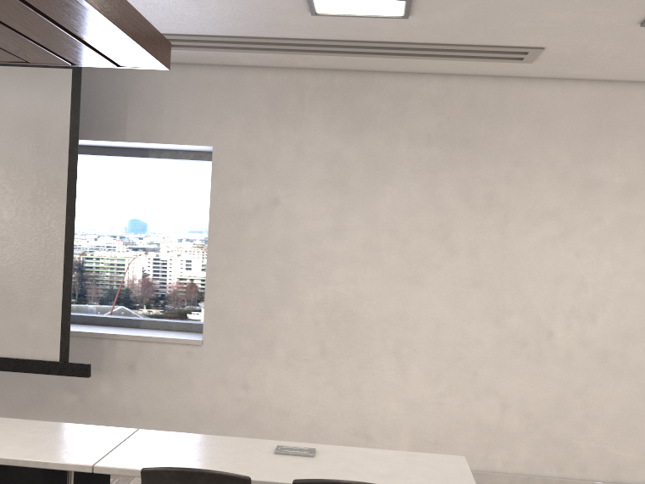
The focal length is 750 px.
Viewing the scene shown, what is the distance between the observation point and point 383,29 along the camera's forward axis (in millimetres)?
4326

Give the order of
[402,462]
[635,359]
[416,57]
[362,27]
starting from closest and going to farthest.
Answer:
[402,462]
[362,27]
[416,57]
[635,359]

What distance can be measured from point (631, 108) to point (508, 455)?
8.45 feet

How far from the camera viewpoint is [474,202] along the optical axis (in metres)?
5.36

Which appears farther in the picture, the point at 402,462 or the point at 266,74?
the point at 266,74

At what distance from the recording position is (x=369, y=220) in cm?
541

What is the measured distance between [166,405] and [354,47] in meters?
2.89

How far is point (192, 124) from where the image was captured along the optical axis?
550 centimetres

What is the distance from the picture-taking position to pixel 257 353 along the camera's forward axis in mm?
5470

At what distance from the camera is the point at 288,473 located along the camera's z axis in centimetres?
296

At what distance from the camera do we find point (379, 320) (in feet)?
17.7

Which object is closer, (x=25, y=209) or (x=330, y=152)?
(x=25, y=209)

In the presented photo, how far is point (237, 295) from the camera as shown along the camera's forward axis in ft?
18.0

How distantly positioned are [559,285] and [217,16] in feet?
9.68

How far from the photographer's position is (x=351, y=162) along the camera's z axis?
5419 mm

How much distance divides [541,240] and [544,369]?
3.01ft

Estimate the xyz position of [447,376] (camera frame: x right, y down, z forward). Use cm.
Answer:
(89, 97, 538)

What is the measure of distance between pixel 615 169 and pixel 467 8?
2.04m

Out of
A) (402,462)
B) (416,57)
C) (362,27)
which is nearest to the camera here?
(402,462)

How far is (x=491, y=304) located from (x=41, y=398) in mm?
3409

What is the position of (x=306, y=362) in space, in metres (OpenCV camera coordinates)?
(-0.12, 0.88, 5.45)

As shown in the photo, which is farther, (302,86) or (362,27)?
(302,86)

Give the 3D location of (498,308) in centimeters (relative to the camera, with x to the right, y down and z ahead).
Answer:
(125, 48, 535)
